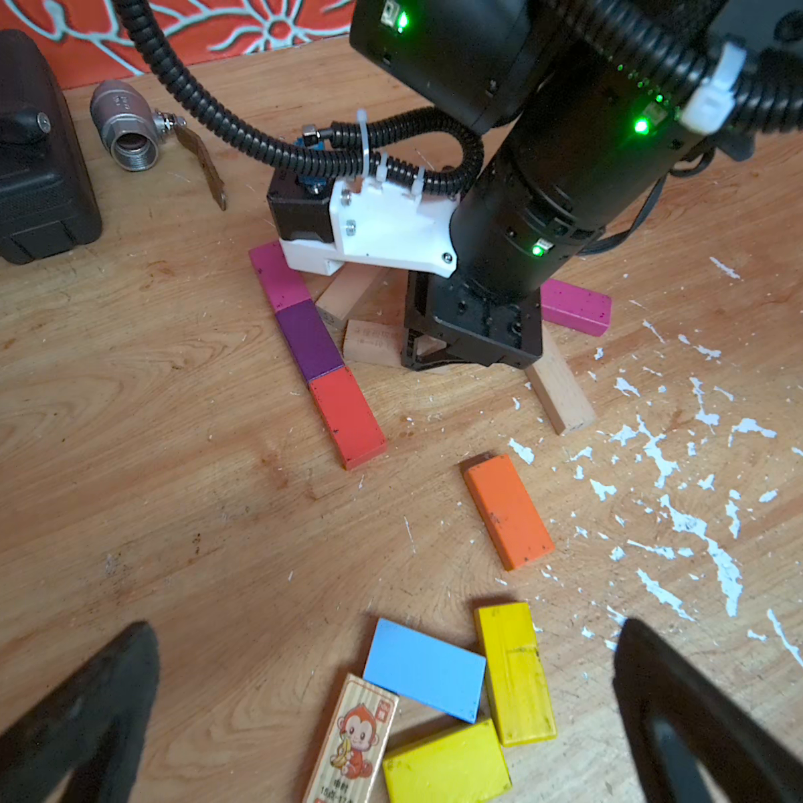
If you read the image row by row starting at the bottom edge, which of the plain block seen at (300, 322) or the yellow block seen at (505, 626) comes up first?
Answer:
The yellow block.
Were the wrist camera rolled upside down about its lens axis, would the orange block seen at (518, 533) show up to the right or left of the plain block seen at (300, 322)?
Answer:
Left.
If the photo were cut vertically halfway between the plain block seen at (300, 322) and the yellow block seen at (505, 626), would the yellow block seen at (505, 626) be on the left or right piece?
Answer:
Right.
Sorting the plain block seen at (300, 322) and the orange block seen at (518, 533) by pixel row counted from the top, largest first, which ends up first in the list: the orange block seen at (518, 533) or the plain block seen at (300, 322)?
Answer:
The orange block.
